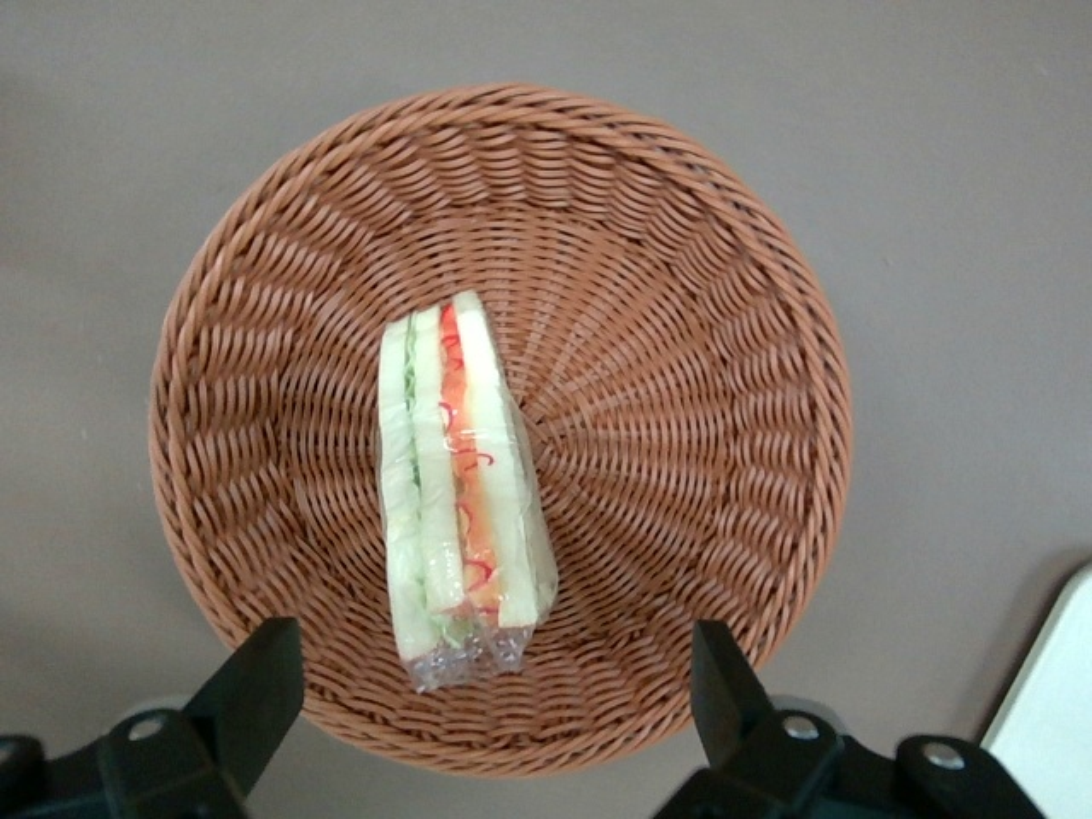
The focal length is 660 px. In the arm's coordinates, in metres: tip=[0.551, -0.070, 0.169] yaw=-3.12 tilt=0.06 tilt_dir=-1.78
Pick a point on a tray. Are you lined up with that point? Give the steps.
Tray: pixel (1050, 717)
Spot straight below the gripper: (510, 563)
Error right in the image ~ 0.283 m
Error up in the image ~ -0.131 m
Image right, in the arm's axes = (cos(yaw), sin(yaw)) = (cos(-3.12), sin(-3.12)) = (-1.000, -0.022)
Image up, in the arm's axes = (-sin(yaw), cos(yaw)) = (0.022, -1.000)
Move = error right * image right + error up * image up = 0.283 * (-1.000, -0.022) + (-0.131) * (0.022, -1.000) = (-0.286, 0.125) m
New position = tip + move = (0.551, -0.070) + (-0.286, 0.125) = (0.265, 0.055) m
Length of the move = sqrt((-0.286)**2 + 0.125**2) = 0.312 m
Lined up (within 0.02 m)? 0.312 >= 0.02, so no
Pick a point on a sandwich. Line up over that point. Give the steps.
Sandwich: pixel (458, 480)
Spot straight below the gripper: (510, 563)
Error right in the image ~ -0.019 m
Error up in the image ~ 0.022 m
Image right, in the arm's axes = (cos(yaw), sin(yaw)) = (cos(-3.12), sin(-3.12)) = (-1.000, -0.022)
Image up, in the arm's axes = (-sin(yaw), cos(yaw)) = (0.022, -1.000)
Move = error right * image right + error up * image up = -0.019 * (-1.000, -0.022) + 0.022 * (0.022, -1.000) = (0.019, -0.022) m
New position = tip + move = (0.551, -0.070) + (0.019, -0.022) = (0.570, -0.092) m
Length of the move = sqrt(0.019**2 + (-0.022)**2) = 0.029 m
Already lined up (within 0.02 m)? 0.029 >= 0.02, so no
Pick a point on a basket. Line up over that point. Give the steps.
Basket: pixel (685, 425)
Spot straight below the gripper: (510, 563)
Error right in the image ~ 0.080 m
Error up in the image ~ 0.031 m
Image right, in the arm's axes = (cos(yaw), sin(yaw)) = (cos(-3.12), sin(-3.12)) = (-1.000, -0.022)
Image up, in the arm's axes = (-sin(yaw), cos(yaw)) = (0.022, -1.000)
Move = error right * image right + error up * image up = 0.080 * (-1.000, -0.022) + 0.031 * (0.022, -1.000) = (-0.079, -0.033) m
New position = tip + move = (0.551, -0.070) + (-0.079, -0.033) = (0.472, -0.103) m
Length of the move = sqrt((-0.079)**2 + (-0.033)**2) = 0.086 m
Already lined up (within 0.02 m)? 0.086 >= 0.02, so no
